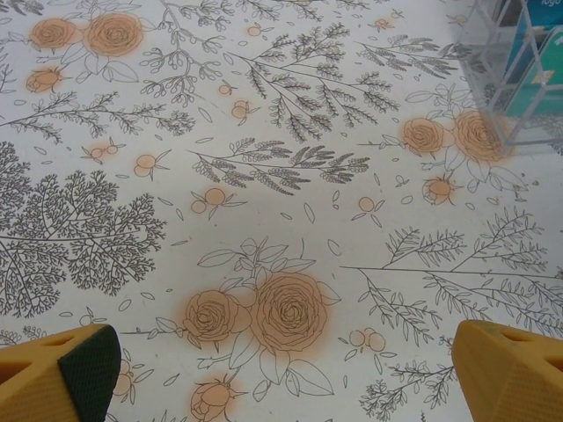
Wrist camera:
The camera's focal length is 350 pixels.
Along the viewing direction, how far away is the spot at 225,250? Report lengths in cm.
It's roughly 19.4 centimeters from the lens.
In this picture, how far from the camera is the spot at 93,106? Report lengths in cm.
Looks like 22.0 centimeters.
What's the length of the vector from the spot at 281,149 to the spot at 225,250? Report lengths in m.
I get 0.072 meters.
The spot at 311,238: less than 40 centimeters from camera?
Yes
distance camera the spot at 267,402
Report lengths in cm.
The depth is 17.0 centimeters.
